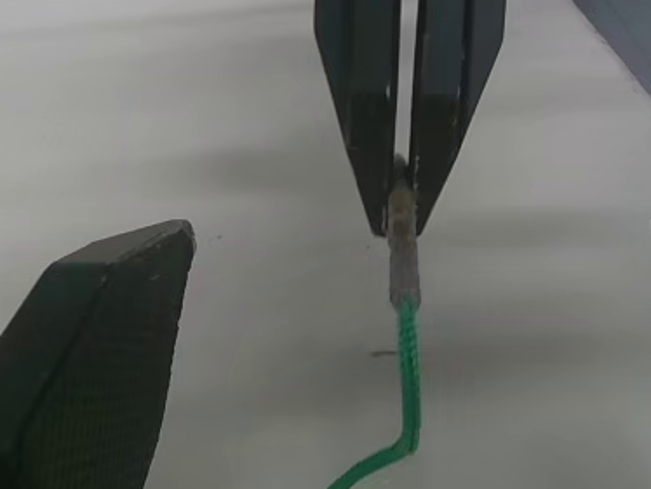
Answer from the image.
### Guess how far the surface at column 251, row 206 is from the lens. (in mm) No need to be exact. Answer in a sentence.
The picture puts the surface at column 251, row 206 at a depth of 193 mm.

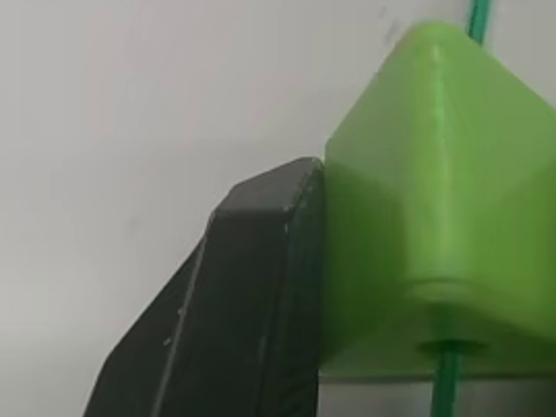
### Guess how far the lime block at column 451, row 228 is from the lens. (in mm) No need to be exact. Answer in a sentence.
The picture puts the lime block at column 451, row 228 at a depth of 73 mm.

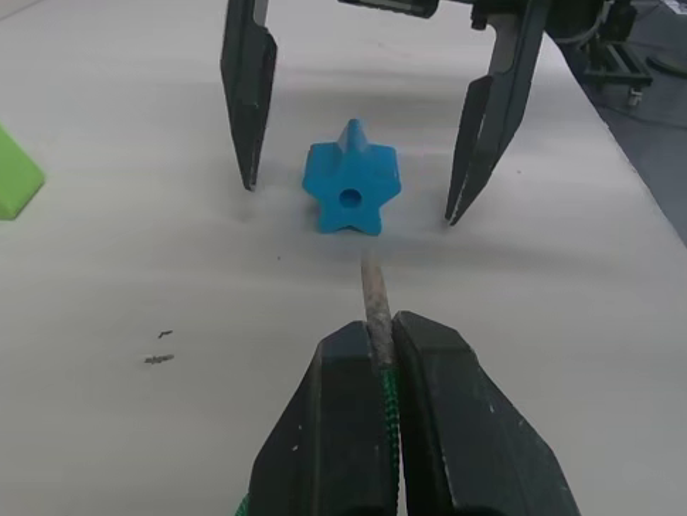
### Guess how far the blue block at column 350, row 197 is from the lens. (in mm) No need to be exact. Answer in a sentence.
The picture puts the blue block at column 350, row 197 at a depth of 193 mm.

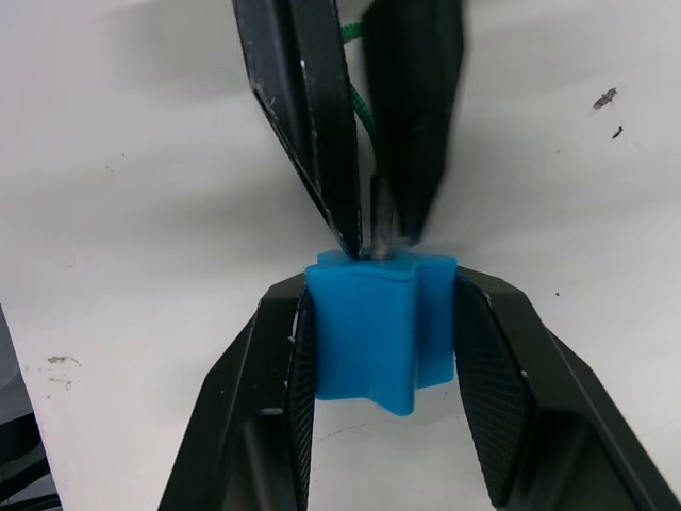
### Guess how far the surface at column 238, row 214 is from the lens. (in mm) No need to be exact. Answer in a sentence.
The picture puts the surface at column 238, row 214 at a depth of 106 mm.

